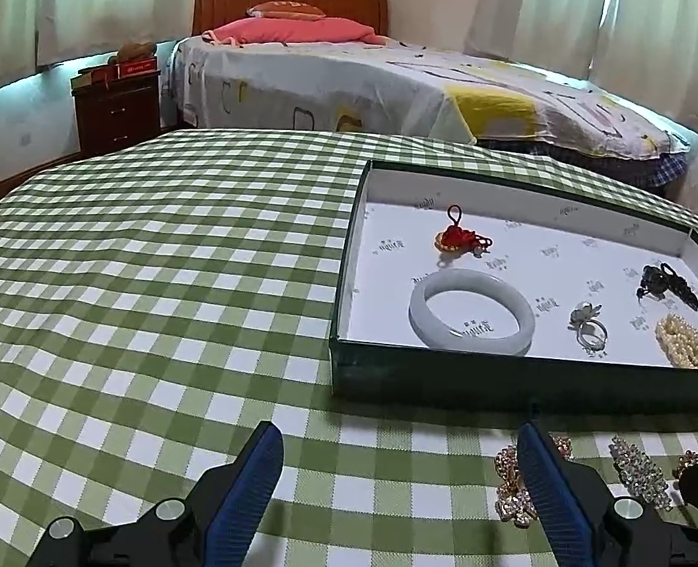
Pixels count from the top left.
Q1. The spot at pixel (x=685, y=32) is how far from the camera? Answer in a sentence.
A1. That's 97.5 cm.

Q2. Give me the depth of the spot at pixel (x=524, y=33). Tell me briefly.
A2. 163.4 cm from the camera.

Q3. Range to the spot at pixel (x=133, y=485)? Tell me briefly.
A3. 12.7 cm, roughly.

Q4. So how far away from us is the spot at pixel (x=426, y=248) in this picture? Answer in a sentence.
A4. It's roughly 27.4 cm from the lens.

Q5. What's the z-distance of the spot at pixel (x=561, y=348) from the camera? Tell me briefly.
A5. About 19.9 cm.

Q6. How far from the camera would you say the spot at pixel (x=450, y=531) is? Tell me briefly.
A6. About 12.1 cm from the camera.

